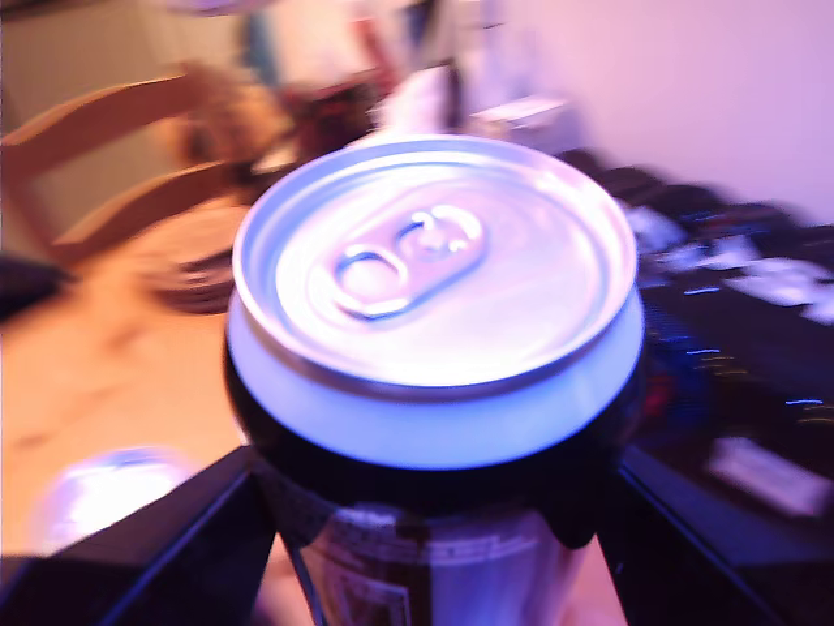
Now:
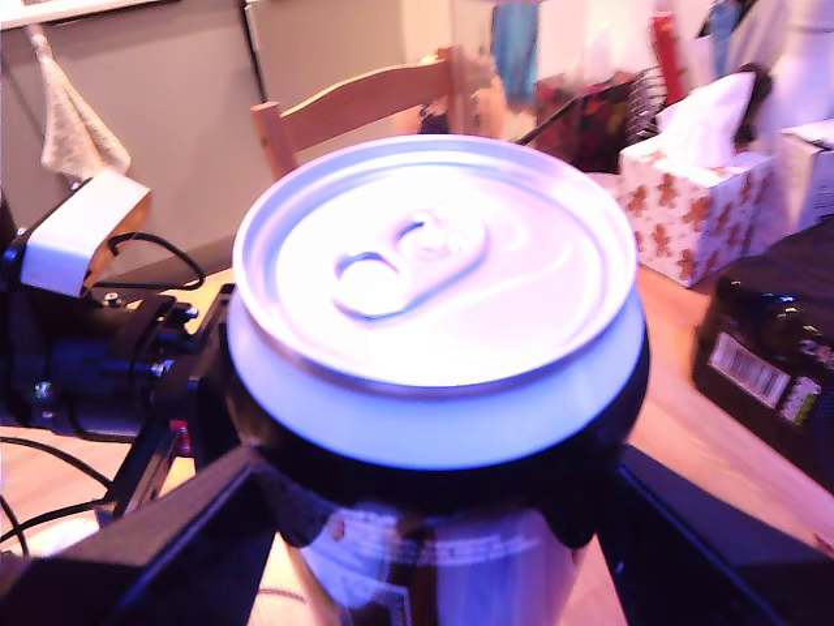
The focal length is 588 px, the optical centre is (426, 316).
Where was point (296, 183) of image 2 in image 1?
moved
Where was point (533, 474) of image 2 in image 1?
on the gripper
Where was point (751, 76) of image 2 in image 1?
[446, 68]
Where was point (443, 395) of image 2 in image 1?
moved
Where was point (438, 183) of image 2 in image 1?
moved
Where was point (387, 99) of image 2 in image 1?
[129, 117]
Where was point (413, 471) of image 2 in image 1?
moved
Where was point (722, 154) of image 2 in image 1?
hidden
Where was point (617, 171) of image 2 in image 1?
hidden
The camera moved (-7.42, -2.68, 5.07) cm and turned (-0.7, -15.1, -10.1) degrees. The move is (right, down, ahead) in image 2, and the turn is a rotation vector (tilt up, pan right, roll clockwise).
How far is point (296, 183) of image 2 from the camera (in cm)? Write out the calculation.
In image 1: it moved, so can't triangulate
Depth by eye: about 9.9 cm
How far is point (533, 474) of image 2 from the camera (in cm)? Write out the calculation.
In image 1: it moves with the camera, so can't triangulate
Depth by eye: about 7.6 cm
